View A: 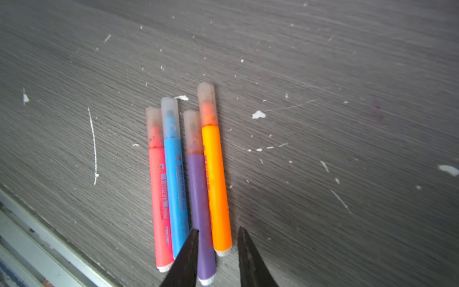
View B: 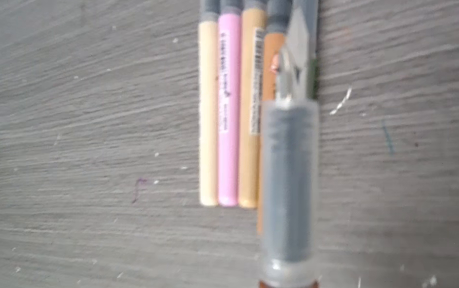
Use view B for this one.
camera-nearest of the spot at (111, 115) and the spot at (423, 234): spot at (423, 234)
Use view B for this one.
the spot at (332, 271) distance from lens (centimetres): 12.2
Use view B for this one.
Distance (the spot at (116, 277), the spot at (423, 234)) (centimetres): 17.3
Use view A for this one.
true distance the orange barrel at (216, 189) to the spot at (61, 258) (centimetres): 18.9
